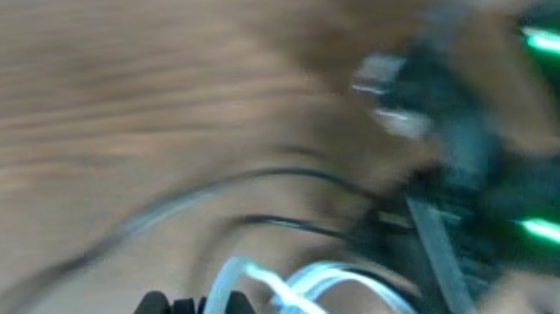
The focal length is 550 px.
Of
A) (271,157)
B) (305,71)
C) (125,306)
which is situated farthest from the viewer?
(305,71)

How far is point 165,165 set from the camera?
0.385 m

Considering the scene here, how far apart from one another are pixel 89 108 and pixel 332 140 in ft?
0.603

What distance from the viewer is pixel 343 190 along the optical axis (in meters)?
0.422

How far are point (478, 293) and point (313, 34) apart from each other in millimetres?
245

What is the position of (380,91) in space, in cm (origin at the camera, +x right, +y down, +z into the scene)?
(5.2, -3.5, 29.7)

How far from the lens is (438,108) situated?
0.293m

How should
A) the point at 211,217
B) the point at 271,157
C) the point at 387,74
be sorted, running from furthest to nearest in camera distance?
the point at 271,157 → the point at 211,217 → the point at 387,74

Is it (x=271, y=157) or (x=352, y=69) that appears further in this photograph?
(x=352, y=69)

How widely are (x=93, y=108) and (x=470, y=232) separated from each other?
25.6 centimetres

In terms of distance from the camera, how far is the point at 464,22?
499 millimetres

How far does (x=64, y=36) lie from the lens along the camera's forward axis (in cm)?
38.7

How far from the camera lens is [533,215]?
0.253m

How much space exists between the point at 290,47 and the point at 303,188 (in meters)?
0.115

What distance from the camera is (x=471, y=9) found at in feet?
1.657

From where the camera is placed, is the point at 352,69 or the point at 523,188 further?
the point at 352,69

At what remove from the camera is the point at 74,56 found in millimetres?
385

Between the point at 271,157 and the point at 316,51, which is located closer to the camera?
the point at 271,157

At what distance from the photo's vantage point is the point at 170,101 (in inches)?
15.69

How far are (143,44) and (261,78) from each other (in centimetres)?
9.4

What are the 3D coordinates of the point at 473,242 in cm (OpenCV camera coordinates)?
(8.9, 4.0, 27.5)

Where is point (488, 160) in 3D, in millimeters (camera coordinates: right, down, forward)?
(100, 1, 284)

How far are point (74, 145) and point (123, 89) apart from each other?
0.180 ft
